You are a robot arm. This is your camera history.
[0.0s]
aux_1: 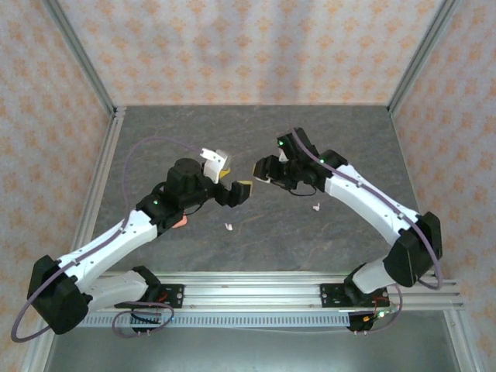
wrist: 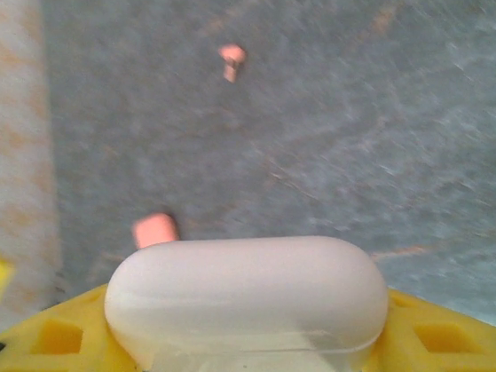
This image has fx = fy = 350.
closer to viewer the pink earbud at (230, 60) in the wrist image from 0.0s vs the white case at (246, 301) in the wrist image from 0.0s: the white case
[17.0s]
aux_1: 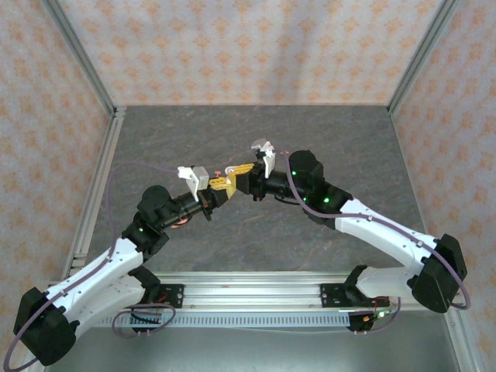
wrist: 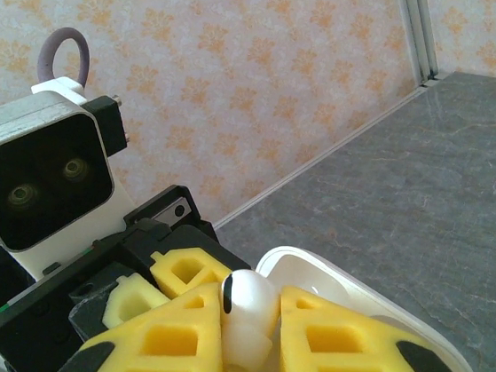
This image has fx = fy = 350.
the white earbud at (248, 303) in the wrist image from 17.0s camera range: 80 mm
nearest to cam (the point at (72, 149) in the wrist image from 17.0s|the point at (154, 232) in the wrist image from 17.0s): the point at (72, 149) in the wrist image from 17.0s
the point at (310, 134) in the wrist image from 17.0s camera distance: 751 mm
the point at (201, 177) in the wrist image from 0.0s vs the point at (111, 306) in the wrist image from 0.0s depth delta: 301 mm
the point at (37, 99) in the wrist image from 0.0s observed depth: 644 mm
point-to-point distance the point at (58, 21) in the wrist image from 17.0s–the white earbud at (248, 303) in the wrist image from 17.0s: 588 mm
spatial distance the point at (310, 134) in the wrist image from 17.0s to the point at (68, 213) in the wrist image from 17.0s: 666 mm
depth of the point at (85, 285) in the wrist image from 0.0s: 553 mm
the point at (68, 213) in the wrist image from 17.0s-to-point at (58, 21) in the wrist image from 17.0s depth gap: 386 mm
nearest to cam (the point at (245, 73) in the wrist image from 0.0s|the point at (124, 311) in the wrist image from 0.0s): the point at (124, 311) in the wrist image from 0.0s
